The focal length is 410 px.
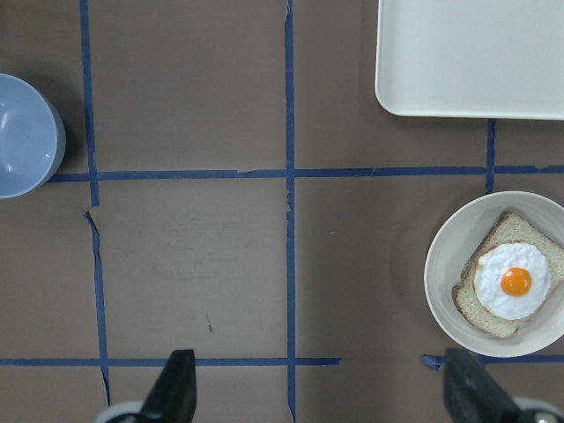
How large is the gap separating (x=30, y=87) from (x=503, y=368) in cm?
65.1

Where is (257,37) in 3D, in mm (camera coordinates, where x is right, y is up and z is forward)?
(-31, 206, 479)

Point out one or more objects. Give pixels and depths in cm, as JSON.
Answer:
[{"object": "plate", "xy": [444, 264], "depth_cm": 49.6}]

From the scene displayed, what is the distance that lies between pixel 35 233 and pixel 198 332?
0.24 meters

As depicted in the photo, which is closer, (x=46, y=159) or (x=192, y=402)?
(x=192, y=402)

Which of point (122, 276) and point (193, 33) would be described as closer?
point (193, 33)

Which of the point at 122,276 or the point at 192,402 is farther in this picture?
the point at 122,276

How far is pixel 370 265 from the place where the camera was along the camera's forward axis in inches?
19.86

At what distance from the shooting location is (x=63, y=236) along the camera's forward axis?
50.7 centimetres

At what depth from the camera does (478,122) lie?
0.48 m

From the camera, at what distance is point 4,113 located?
484 millimetres

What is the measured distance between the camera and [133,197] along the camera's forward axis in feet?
1.64

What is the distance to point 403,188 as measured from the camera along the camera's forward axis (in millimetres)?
494

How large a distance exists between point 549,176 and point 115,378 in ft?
1.95

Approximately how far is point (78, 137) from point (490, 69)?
49.5 cm

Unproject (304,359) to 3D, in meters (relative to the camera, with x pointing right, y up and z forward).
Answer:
(0.025, -0.185, 0.518)

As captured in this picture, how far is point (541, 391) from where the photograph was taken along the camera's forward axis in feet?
1.70

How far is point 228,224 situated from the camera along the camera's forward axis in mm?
502
